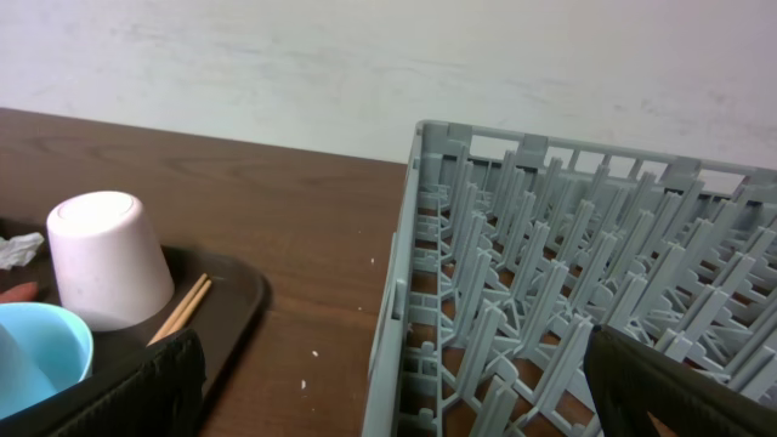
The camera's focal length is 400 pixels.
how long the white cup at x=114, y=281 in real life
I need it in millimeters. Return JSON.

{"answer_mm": 100}

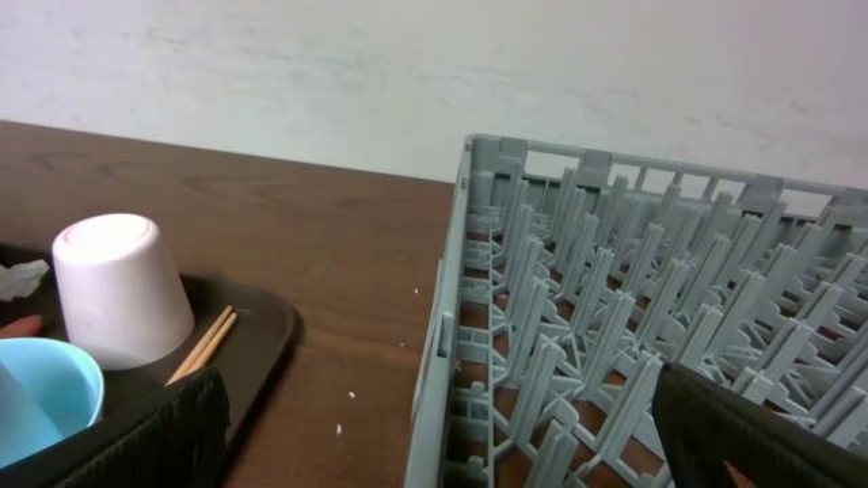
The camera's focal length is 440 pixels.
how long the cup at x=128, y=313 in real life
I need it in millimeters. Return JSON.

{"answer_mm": 100}

